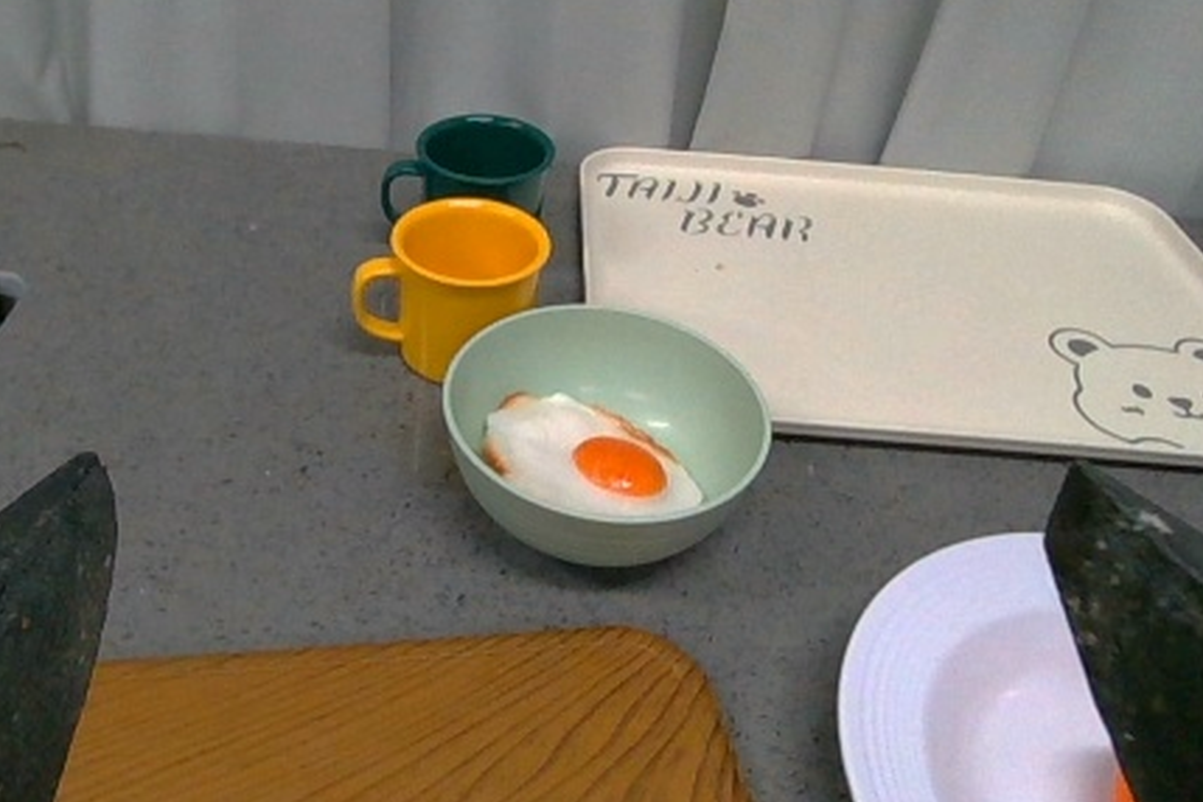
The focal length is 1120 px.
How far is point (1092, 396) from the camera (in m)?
0.576
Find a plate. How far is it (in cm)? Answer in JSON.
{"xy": [971, 736], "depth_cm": 39.3}
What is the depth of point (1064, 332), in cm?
62.5
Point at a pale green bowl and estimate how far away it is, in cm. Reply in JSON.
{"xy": [643, 365], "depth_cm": 51.5}
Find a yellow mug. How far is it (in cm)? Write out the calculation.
Location: (466, 259)
Opposite edges: (388, 339), (516, 210)
Size in the image = sqrt((516 - 388)^2 + (339 - 210)^2) = 182 px
Real size: about 9.2 cm
Depth = focal length * real size / size in the image = 1120 * 9.2 / 182 = 56.6 cm
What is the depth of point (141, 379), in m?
0.550
